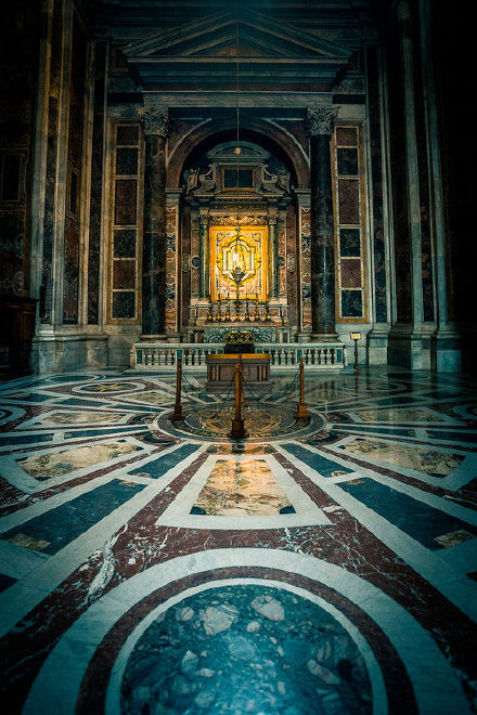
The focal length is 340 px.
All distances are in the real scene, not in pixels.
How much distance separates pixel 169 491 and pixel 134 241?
39.3ft

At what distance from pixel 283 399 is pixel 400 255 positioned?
8387mm

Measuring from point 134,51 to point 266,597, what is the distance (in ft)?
49.8

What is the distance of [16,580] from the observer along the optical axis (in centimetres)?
156

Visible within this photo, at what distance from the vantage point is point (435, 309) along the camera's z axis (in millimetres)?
10141

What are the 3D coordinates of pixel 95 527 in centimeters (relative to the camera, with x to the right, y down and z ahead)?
(-84, 100, 202)

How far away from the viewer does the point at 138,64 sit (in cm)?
1140

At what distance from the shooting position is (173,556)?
172cm

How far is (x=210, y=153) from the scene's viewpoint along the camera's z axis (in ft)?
46.9

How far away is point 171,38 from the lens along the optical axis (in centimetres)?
1123

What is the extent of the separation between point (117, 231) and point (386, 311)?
10.3m

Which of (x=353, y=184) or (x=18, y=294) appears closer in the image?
(x=18, y=294)

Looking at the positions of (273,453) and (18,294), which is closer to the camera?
(273,453)

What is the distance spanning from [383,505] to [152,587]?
60.4 inches

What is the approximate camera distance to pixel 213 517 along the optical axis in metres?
2.11

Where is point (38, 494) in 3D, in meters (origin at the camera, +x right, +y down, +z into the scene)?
(-1.42, 0.97, 2.43)

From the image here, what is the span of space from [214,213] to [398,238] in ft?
23.7

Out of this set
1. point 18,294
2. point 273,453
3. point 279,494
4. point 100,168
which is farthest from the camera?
point 100,168

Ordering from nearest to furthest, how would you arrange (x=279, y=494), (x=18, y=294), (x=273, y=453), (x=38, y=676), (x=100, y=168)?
(x=38, y=676), (x=279, y=494), (x=273, y=453), (x=18, y=294), (x=100, y=168)

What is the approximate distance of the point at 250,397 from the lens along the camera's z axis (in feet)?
20.0

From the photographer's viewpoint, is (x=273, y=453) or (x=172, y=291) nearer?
(x=273, y=453)

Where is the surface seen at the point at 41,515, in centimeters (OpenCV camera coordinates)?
(-123, 99, 215)

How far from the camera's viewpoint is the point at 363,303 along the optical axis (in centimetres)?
1266
